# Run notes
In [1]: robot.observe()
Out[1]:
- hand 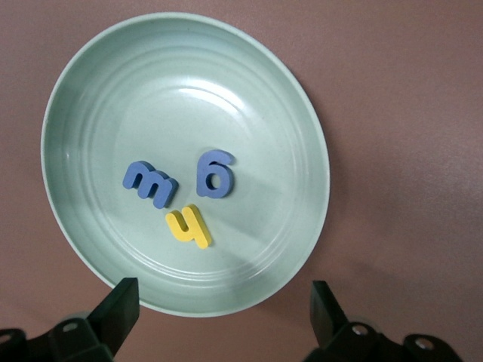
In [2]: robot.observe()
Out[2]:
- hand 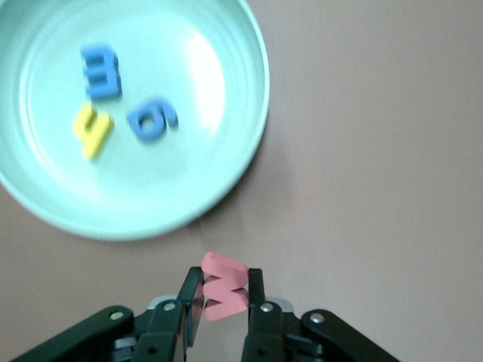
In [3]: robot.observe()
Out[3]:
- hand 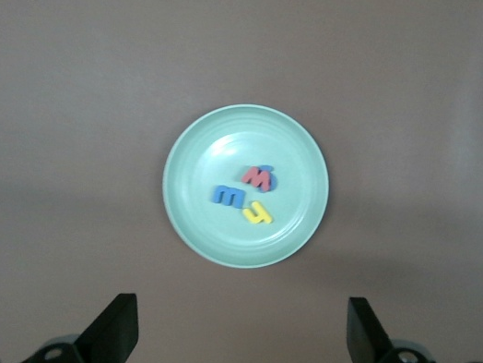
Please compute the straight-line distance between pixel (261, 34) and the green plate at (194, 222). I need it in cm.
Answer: 25.1
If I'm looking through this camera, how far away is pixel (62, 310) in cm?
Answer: 48.9
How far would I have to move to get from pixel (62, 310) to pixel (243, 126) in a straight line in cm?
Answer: 34.0
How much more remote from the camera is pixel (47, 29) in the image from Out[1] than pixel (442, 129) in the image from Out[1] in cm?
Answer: 4.0
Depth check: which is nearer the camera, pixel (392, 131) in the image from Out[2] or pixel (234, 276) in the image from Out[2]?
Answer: pixel (234, 276) in the image from Out[2]
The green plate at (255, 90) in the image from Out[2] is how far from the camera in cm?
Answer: 20.0
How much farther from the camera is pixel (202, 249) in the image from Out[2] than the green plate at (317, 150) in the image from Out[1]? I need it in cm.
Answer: 4.8
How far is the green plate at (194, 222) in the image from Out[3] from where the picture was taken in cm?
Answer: 46.1
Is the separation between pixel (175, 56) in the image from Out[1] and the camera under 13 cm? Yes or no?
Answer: no
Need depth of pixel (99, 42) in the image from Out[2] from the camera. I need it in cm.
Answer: 21.6
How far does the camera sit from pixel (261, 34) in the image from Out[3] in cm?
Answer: 44.6
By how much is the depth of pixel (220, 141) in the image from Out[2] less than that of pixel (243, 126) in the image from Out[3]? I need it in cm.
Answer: 24.0
